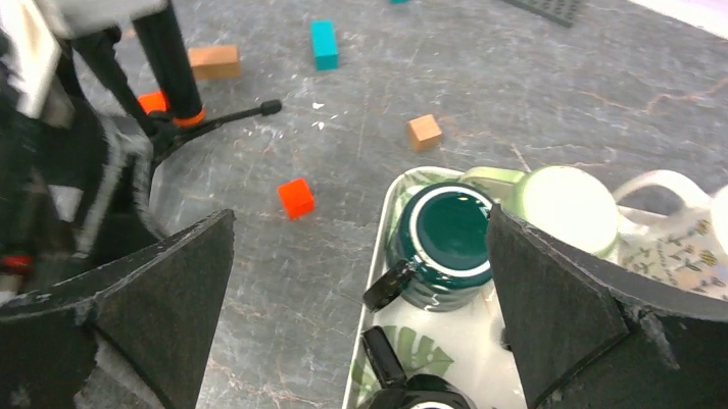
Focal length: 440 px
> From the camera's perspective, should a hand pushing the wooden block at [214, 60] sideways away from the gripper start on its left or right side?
right
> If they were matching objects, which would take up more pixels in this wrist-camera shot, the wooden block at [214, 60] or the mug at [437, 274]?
the mug
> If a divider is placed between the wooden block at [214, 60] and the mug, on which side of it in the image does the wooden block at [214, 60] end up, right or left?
left
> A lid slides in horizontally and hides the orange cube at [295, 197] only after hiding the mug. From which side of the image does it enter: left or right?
right
